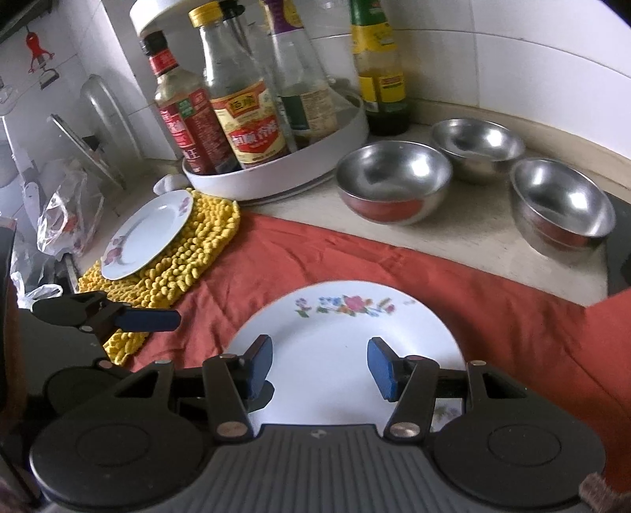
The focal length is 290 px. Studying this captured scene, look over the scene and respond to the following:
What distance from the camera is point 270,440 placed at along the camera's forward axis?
53mm

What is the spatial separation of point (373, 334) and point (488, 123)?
0.296 metres

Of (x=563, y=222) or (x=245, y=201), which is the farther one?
(x=245, y=201)

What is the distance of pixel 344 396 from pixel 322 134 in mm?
287

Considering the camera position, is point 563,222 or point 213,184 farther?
point 213,184

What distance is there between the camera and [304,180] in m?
0.346

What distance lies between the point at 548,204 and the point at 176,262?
0.404m

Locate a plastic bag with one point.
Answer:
(63, 221)

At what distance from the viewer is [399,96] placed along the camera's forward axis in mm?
362

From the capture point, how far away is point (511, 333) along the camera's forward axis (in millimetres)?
179

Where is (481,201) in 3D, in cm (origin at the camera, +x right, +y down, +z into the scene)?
(17.7, -8.0, 27.8)

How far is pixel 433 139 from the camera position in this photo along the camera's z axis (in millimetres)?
293

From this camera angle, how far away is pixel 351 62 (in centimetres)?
41.0

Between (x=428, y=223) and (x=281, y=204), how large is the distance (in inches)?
7.06

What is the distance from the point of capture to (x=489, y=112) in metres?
0.334

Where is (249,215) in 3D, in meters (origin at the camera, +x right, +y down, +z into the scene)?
(-0.085, -0.073, 0.352)

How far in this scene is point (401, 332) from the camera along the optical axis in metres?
0.201

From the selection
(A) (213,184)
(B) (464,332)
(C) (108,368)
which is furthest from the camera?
(A) (213,184)
